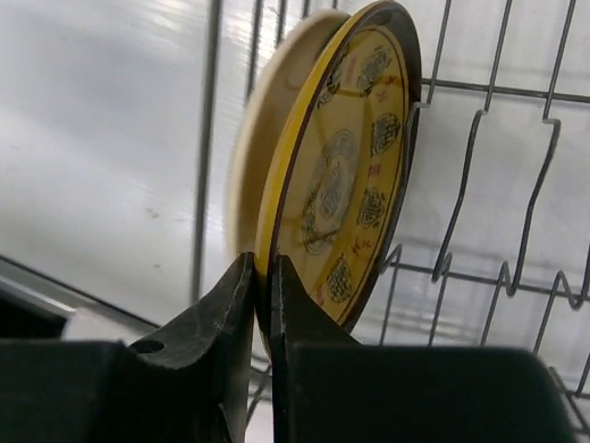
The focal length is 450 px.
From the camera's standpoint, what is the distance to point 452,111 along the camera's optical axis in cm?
26.7

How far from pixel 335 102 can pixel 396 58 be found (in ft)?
0.16

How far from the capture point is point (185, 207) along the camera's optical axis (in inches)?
12.29

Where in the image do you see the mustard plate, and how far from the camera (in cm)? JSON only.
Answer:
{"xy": [345, 167], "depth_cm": 19.9}

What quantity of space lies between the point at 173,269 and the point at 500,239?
224mm

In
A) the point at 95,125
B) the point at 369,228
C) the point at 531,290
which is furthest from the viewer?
the point at 95,125

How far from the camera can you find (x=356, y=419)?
31 millimetres

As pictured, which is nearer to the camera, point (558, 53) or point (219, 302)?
point (219, 302)

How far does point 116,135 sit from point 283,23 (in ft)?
0.46

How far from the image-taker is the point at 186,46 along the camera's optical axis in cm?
28.4

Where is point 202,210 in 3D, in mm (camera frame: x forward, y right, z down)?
(311, -65, -8)

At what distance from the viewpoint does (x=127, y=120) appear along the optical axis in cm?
30.4

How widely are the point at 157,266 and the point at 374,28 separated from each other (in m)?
0.23

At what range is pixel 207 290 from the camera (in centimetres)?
32.6

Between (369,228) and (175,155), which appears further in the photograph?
(175,155)

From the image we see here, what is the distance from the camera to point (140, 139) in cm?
30.5

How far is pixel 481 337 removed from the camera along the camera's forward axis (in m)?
0.30

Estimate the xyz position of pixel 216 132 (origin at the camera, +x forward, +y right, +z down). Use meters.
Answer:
(0.295, -0.053, -0.060)
